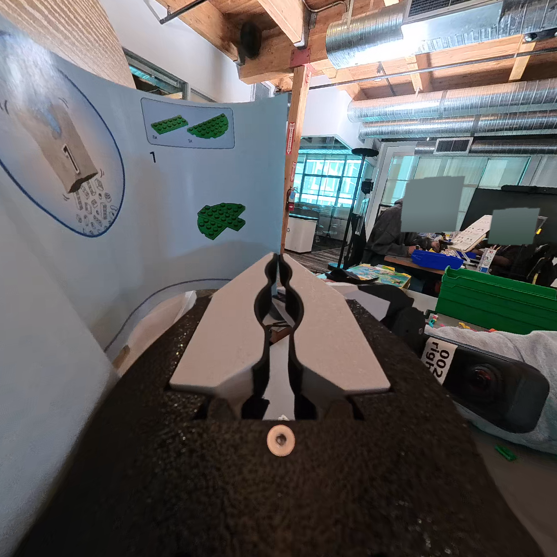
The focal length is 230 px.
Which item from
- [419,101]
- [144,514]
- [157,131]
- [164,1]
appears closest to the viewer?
[144,514]

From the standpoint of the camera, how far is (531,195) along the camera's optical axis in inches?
172.61

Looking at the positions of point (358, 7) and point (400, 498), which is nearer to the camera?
point (400, 498)

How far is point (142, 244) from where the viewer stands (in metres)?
0.141

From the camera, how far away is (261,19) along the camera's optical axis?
339.5 centimetres

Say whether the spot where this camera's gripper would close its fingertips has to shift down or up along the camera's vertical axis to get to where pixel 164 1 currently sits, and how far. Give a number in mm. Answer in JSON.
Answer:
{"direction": "up", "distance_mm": 3346}

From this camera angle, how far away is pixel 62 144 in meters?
0.094

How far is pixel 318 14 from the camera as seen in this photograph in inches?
122.11

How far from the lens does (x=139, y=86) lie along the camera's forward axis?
10.248 ft

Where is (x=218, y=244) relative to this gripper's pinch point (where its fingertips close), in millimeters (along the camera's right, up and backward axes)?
(-40, 7, -4)

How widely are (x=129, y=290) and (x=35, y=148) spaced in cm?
7.1

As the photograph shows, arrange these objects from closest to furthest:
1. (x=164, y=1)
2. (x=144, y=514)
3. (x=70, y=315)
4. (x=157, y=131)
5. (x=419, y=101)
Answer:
(x=144, y=514), (x=70, y=315), (x=157, y=131), (x=164, y=1), (x=419, y=101)

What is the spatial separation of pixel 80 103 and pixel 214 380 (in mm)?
137

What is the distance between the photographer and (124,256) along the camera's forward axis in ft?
0.417

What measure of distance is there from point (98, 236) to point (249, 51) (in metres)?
4.942

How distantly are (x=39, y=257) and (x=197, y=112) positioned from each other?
4.36 inches

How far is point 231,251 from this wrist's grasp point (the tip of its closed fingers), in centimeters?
3.2

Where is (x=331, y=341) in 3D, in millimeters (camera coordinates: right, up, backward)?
(17, -21, -77)

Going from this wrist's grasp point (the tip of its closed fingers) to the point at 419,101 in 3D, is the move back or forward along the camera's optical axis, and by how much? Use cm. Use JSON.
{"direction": "forward", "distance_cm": 382.9}

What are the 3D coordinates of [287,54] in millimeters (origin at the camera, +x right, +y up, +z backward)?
(127, 3323, -3465)

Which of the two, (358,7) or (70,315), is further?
(358,7)

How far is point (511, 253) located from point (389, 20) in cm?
259.8

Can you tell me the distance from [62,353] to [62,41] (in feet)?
0.516

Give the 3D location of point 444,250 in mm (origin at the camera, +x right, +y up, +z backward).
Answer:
(1566, 264, -2200)

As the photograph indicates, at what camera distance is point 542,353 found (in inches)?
10.77

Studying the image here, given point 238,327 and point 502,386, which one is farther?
point 502,386

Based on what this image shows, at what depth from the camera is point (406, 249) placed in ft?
6.864
